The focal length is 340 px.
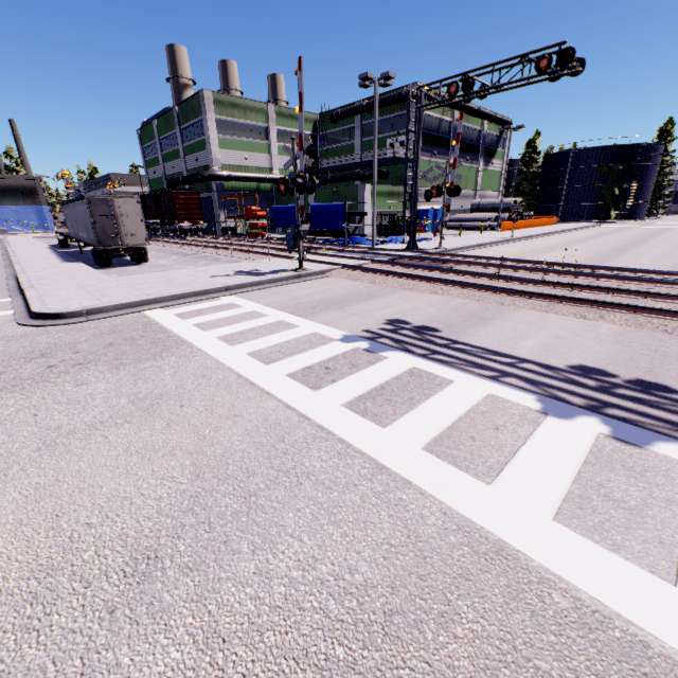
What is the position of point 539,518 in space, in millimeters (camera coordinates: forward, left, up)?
(3125, -1851, -1655)

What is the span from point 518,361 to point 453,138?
45341 mm

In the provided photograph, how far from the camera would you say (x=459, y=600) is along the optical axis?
2.49 meters

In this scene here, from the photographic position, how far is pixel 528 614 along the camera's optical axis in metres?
2.39

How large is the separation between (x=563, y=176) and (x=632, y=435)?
253 feet

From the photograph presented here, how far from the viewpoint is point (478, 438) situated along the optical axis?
167 inches

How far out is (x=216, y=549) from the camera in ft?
9.52

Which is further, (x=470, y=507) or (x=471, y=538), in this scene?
(x=470, y=507)

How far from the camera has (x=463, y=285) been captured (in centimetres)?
1170

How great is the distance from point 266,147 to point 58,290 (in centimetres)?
3798

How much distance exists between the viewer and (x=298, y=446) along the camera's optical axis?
4152mm

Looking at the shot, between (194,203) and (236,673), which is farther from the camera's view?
(194,203)

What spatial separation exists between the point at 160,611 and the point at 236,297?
1008cm

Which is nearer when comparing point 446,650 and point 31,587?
point 446,650

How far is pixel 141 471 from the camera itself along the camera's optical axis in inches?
149

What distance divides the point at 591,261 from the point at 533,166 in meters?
63.2

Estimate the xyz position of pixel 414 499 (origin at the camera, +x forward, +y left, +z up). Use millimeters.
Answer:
(3359, -751, -1590)

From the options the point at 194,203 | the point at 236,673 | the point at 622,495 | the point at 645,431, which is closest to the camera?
the point at 236,673

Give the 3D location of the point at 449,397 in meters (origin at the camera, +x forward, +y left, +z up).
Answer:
(5.16, -1.68, -0.89)

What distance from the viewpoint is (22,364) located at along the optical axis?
6633 mm

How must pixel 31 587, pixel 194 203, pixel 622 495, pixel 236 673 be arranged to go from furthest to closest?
pixel 194 203 → pixel 622 495 → pixel 31 587 → pixel 236 673

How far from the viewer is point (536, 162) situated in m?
66.7

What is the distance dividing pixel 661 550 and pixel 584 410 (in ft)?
7.30
